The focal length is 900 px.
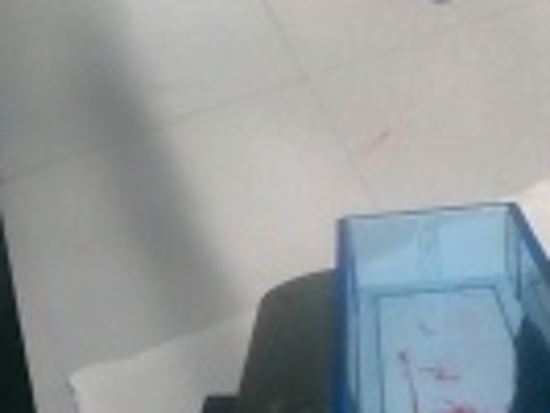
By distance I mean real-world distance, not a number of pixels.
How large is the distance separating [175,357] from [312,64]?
120 millimetres

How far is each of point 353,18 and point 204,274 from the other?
4.69 inches

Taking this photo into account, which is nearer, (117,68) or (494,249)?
(494,249)

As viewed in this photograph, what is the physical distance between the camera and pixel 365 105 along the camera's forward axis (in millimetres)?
294

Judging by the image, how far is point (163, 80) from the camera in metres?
0.319

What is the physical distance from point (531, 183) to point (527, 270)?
15.6 centimetres

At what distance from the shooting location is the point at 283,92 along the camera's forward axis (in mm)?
305

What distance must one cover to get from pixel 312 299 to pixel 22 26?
0.902ft

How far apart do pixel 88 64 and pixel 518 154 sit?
15.6cm

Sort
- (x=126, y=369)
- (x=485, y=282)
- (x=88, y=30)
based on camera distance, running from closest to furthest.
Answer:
(x=485, y=282) → (x=126, y=369) → (x=88, y=30)

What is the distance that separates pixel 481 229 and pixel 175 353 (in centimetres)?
13.2

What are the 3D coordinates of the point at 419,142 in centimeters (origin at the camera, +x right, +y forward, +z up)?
(4.5, 27.9, 1.9)

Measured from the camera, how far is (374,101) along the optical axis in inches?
11.60

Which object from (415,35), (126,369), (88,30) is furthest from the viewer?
(88,30)

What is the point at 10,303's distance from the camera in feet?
1.032

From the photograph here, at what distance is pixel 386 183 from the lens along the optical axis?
270 millimetres

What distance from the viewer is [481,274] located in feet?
0.409

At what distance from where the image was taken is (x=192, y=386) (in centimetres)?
23.4

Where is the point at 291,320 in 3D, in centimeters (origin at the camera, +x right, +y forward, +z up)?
(0.2, 10.0, -1.3)

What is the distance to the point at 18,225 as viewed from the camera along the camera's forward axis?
0.287m

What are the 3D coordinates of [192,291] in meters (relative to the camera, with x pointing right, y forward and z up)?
(-0.023, 0.256, -0.024)

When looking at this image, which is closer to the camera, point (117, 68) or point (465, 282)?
point (465, 282)

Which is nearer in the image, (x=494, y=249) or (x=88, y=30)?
(x=494, y=249)
